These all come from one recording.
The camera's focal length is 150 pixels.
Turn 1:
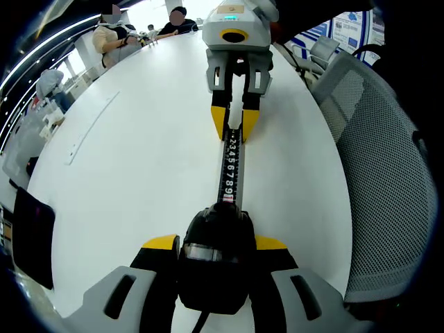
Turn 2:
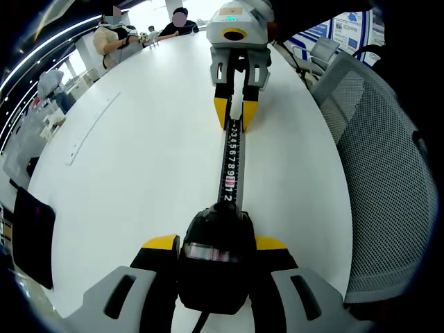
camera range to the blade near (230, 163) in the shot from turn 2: 19.8 cm
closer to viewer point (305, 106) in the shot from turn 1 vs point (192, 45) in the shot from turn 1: point (305, 106) in the shot from turn 1
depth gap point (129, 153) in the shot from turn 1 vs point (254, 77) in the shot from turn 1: 6.3 cm
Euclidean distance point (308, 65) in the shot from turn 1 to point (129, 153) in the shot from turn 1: 199.9 cm
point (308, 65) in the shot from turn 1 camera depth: 119.3 cm
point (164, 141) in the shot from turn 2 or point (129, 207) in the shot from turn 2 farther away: point (164, 141) in the shot from turn 2
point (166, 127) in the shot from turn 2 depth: 25.1 cm
